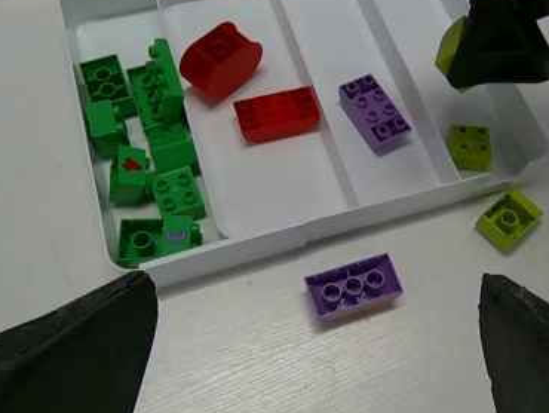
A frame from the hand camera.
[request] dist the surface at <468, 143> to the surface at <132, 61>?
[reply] 293 millimeters
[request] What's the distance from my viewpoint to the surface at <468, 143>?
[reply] 457 millimeters
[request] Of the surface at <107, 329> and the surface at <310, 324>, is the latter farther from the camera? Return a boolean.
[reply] true
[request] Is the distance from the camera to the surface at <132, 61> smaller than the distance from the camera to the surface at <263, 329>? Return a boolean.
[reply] false
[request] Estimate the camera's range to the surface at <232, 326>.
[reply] 414 millimeters
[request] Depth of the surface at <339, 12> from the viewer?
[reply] 542 millimeters
